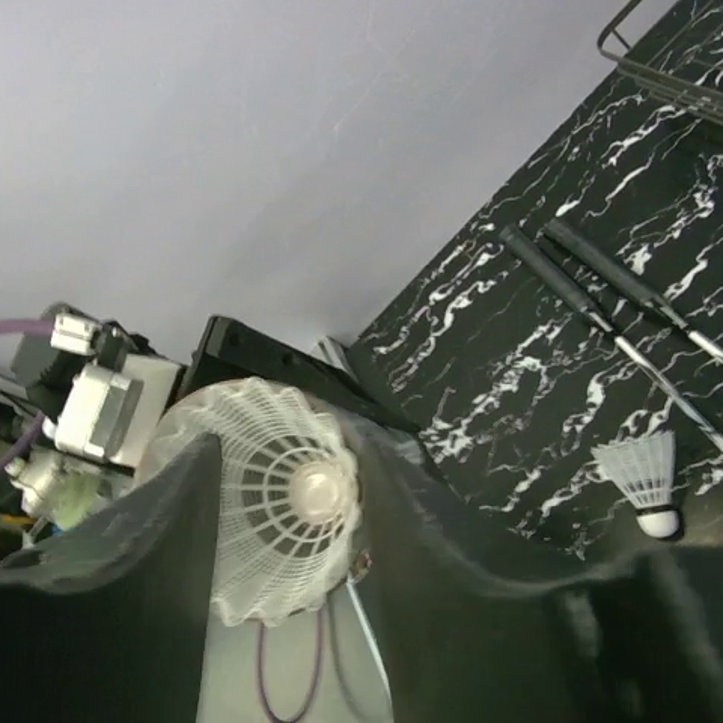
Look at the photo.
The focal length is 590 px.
**Question:** If I wanted my jaws lined up with the shuttlecock at (639, 466), how far would I slide sideways?
(a) right by 28.0 cm
(b) left by 28.0 cm
**Answer:** a

**Question:** How far forward is the shuttlecock at (639, 466), measured from the fingertips along where the gripper points?
(a) 11.2 cm
(b) 7.7 cm
(c) 16.3 cm
(d) 23.7 cm
**Answer:** c

